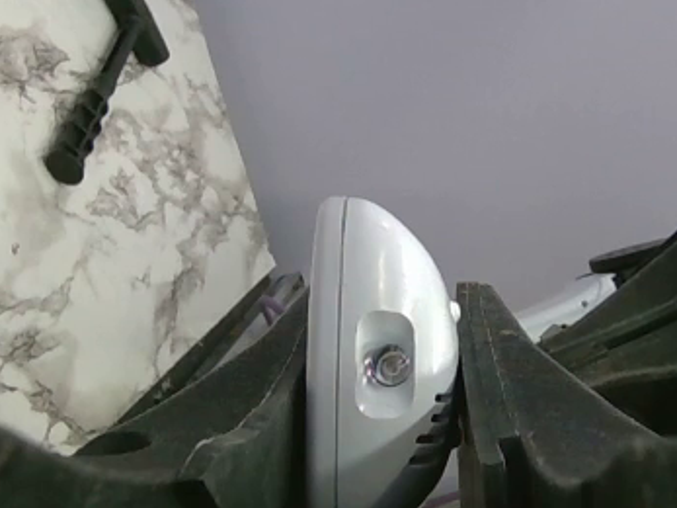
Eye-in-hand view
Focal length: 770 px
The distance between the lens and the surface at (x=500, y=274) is 82.0 cm.
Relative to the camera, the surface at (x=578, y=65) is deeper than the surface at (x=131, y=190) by 21.9 cm.
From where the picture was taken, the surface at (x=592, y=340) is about 23.0 cm away.
